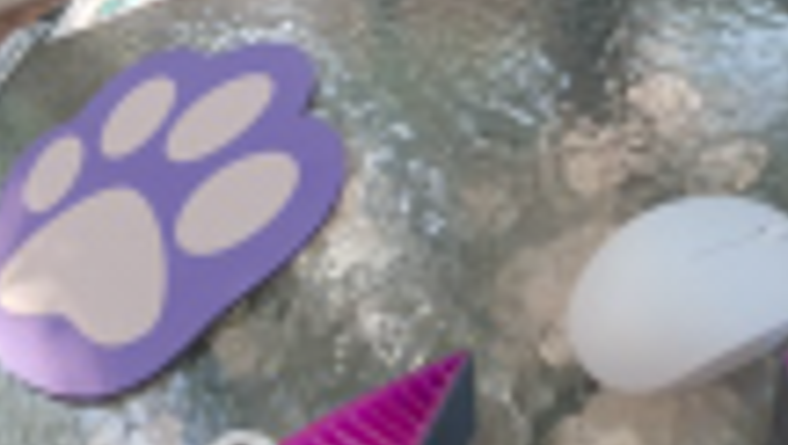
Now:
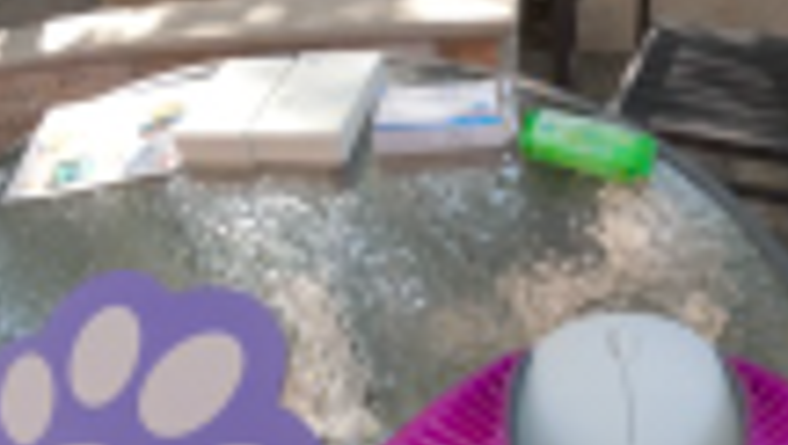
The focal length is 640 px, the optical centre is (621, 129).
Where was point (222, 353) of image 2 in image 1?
[253, 88]
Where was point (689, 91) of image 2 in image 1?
out of view
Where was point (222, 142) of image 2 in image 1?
out of view
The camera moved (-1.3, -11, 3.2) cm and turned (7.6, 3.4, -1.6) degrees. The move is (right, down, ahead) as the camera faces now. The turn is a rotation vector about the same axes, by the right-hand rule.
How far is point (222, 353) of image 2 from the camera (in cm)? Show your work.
Match in image 1: (253, 88)
Lens distortion: too large to triangulate
Estimated depth ≈ 28.2 cm
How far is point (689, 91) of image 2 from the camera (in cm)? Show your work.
Match in image 1: out of view, so can't triangulate
Estimated depth ≈ 117.7 cm
